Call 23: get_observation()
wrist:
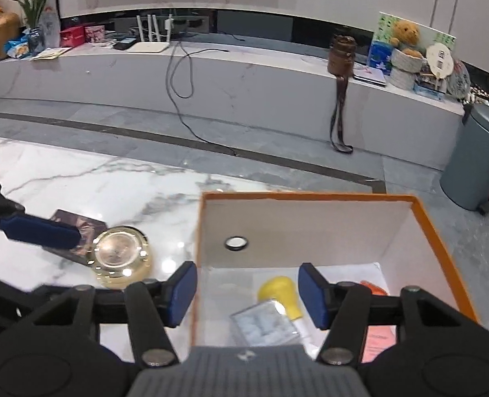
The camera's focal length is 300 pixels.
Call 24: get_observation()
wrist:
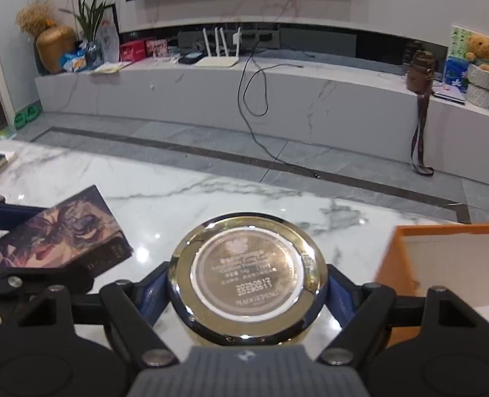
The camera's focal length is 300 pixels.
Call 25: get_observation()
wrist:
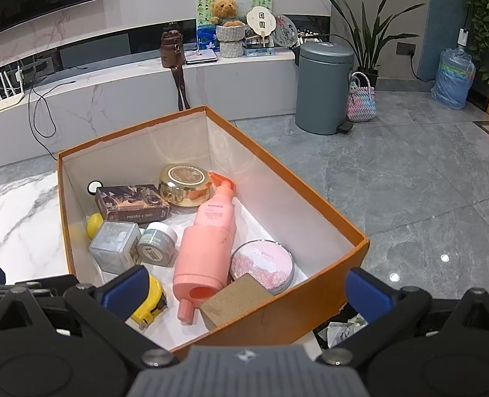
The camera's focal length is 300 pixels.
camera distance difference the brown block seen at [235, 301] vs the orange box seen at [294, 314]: 4 cm
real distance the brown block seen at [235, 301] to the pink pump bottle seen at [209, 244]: 7 cm
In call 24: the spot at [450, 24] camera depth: 92 cm
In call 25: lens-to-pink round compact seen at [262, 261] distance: 33 cm
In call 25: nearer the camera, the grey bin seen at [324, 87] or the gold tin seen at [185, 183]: the gold tin
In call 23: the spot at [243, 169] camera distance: 114 cm
